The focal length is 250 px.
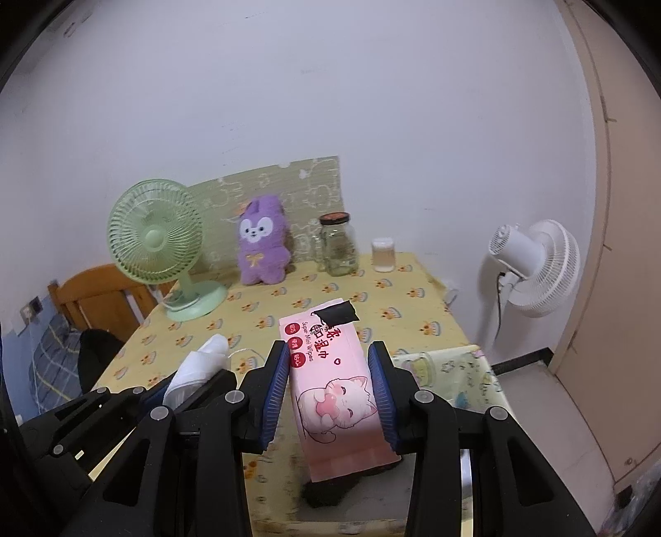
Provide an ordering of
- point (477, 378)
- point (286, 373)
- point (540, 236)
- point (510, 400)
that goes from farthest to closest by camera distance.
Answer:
point (510, 400), point (540, 236), point (477, 378), point (286, 373)

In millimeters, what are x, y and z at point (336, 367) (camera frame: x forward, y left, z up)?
(116, -4, -39)

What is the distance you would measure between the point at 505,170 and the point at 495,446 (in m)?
0.829

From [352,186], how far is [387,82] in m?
0.313

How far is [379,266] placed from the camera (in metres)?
0.611

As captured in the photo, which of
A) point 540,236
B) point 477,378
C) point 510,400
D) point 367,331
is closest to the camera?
point 477,378

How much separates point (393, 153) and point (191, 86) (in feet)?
1.982

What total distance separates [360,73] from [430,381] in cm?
68.8

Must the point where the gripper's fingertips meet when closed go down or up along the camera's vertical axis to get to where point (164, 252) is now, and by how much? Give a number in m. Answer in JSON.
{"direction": "up", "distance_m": 0.099}

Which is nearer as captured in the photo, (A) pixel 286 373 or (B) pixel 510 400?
(A) pixel 286 373

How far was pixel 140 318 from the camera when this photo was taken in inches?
32.04

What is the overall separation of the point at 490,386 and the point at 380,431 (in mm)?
146

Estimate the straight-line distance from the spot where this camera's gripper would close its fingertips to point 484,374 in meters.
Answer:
0.159

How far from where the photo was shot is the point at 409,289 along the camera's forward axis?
0.518m

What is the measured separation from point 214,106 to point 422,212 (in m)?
0.654

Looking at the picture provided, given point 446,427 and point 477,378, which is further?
point 477,378

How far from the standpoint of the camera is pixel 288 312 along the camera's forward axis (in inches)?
19.97

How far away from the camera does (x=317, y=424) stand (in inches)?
3.96

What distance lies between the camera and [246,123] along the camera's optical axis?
54.5 cm

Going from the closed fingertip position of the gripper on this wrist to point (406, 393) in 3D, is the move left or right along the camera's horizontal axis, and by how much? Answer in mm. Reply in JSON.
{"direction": "right", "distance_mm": 27}

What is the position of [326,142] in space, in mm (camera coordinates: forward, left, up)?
(579, 6, 361)

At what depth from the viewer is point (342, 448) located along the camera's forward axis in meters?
0.095

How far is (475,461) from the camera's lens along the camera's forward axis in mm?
59

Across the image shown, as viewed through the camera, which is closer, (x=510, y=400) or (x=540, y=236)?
(x=540, y=236)

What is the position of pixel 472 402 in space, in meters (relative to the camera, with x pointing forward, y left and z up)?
(0.201, -0.141, -0.116)

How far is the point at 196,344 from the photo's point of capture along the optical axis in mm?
443

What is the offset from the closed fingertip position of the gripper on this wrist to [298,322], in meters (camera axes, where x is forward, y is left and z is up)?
(0.012, 0.018, 0.015)
